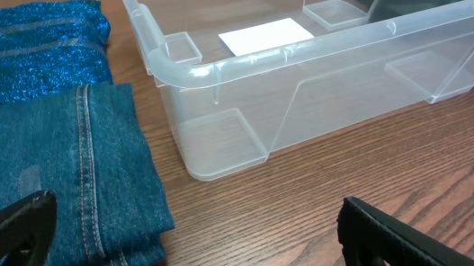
Gripper needs to go left or right to reach the jeans at (25, 171)?
A) right B) left
Answer: B) left
Please estimate how far the jeans at (25, 171) lies ahead of the gripper tips along its pointing axis.
A) 1cm B) 4cm C) 9cm D) 2cm
Answer: C) 9cm
